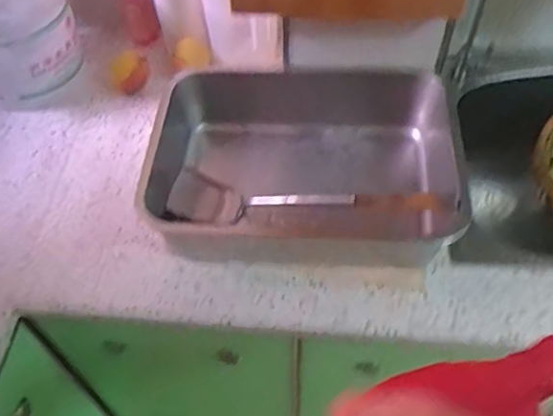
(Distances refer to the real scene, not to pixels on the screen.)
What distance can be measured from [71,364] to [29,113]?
1.311 feet

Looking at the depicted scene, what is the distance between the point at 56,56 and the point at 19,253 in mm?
319

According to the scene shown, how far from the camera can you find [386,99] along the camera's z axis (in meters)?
0.83

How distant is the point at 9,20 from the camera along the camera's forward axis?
2.454 feet

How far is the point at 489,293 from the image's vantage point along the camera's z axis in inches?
27.09

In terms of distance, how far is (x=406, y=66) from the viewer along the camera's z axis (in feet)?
2.58

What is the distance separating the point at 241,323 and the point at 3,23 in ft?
1.71

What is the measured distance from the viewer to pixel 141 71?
896mm

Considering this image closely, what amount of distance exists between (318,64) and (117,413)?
0.66 m

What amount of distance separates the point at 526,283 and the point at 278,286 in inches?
11.74

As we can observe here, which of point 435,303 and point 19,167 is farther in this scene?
point 19,167

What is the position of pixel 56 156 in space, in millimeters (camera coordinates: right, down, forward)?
(-332, -78, 825)

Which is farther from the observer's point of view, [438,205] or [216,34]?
[216,34]

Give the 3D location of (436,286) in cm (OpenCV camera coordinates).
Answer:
(19.4, 9.5, 68.8)

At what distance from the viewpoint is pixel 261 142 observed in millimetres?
843

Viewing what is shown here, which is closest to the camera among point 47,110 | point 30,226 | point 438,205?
point 438,205

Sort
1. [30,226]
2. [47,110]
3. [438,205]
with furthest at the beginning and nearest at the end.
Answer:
[47,110]
[30,226]
[438,205]

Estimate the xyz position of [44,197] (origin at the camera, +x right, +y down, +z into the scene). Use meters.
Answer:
(-0.333, -0.015, 0.781)

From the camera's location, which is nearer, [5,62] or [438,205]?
[438,205]

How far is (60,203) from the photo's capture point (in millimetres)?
780

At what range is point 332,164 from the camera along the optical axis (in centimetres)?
81.3

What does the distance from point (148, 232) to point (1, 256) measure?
0.20 m

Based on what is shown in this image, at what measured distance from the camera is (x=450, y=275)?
0.70m
